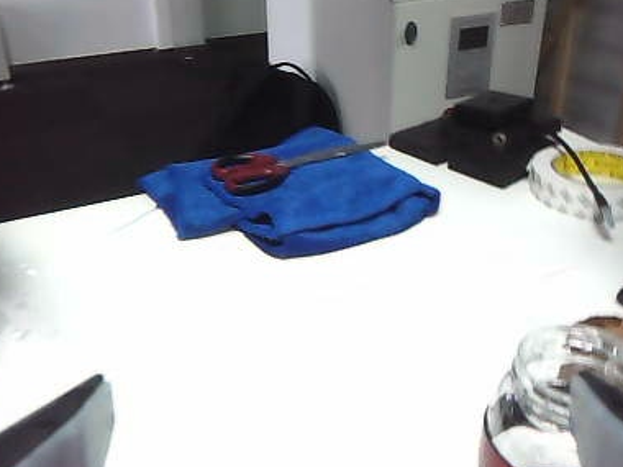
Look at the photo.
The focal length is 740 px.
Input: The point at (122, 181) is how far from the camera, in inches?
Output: approximately 100.2 in
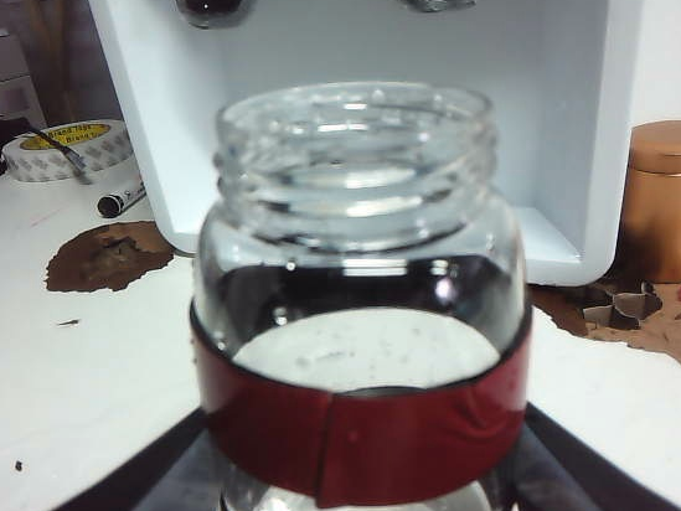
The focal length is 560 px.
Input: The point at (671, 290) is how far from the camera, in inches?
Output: approximately 10.5 in
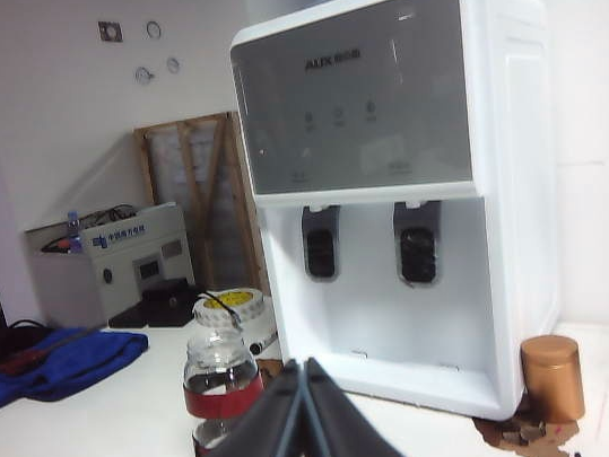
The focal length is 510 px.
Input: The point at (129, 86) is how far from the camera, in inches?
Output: approximately 108.9 in
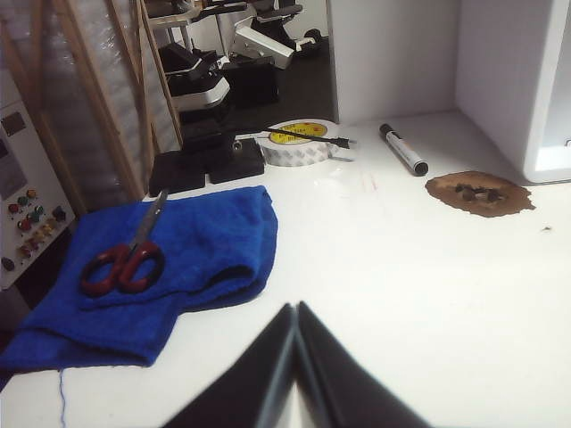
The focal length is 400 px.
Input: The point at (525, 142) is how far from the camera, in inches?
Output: approximately 16.8 in
